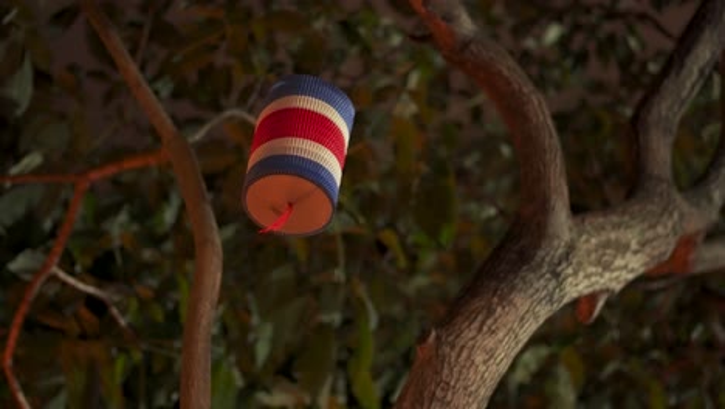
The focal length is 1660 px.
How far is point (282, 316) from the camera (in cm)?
371.8
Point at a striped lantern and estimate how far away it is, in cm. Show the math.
Pixel: (298, 157)
Opposite edges: (281, 233), (315, 78)
Size in the image = sqrt((315 - 281)^2 + (233 - 78)^2) = 159 px
True size: about 25.0 cm
Distance from the camera = focal length * true size / size in the image = 1660 * 25.0 / 159 = 261.0 cm
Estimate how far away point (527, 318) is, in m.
3.171
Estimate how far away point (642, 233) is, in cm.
349.8
